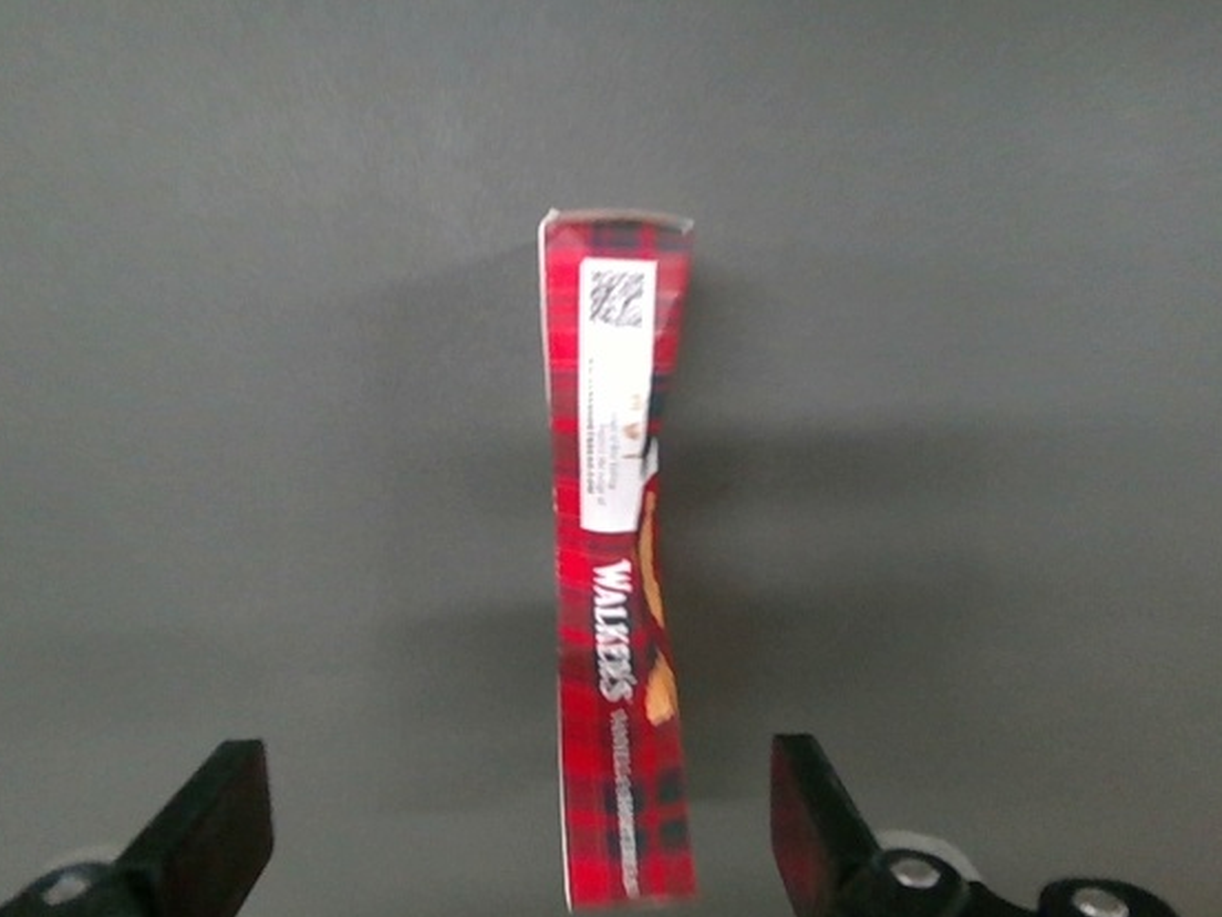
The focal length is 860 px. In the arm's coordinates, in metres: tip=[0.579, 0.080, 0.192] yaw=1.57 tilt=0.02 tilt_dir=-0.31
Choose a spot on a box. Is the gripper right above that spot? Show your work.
Box: pixel (620, 592)
Spot straight below the gripper: (547, 512)
Gap right in the image ≈ 0.025 m
Gap up in the image ≈ 0.000 m
Image right, in the arm's axes = (cos(yaw), sin(yaw)) = (cos(1.57), sin(1.57)) = (0.001, 1.000)
Image up, in the arm's axes = (-sin(yaw), cos(yaw)) = (-1.000, 0.001)
Move = gap right × image right + gap up × image up = 0.025 × (0.001, 1.000) + 0.000 × (-1.000, 0.001) = (0.000, 0.025) m
New position = tip + move = (0.579, 0.080) + (0.000, 0.025) = (0.579, 0.105) m
Length of the move = √(0.000² + 0.025²) = 0.025 m
Lined up (within 0.02 m)? 0.025 ≥ 0.02, so no
